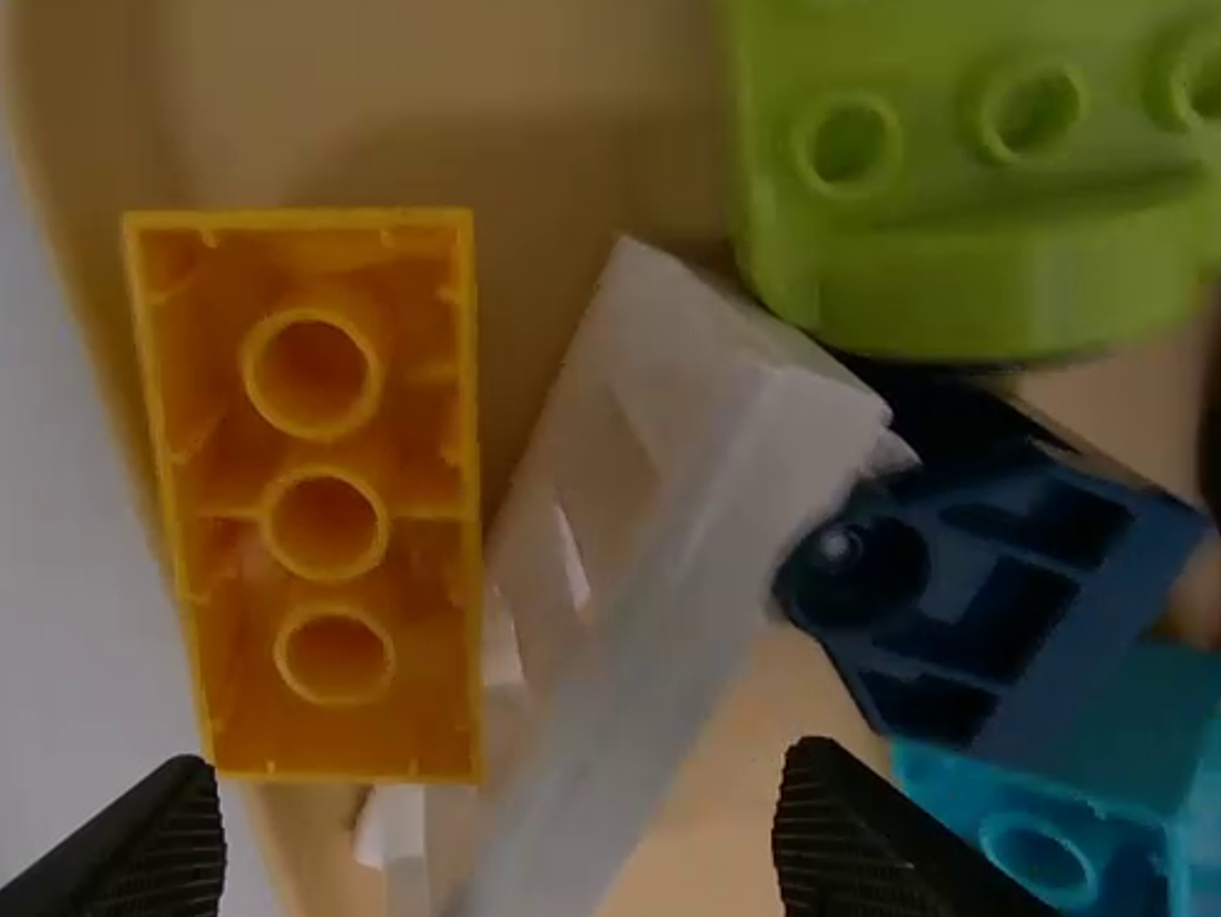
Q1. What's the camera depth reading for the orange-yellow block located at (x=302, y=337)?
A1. roughly 102 millimetres

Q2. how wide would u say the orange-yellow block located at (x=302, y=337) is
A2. roughly 33 millimetres

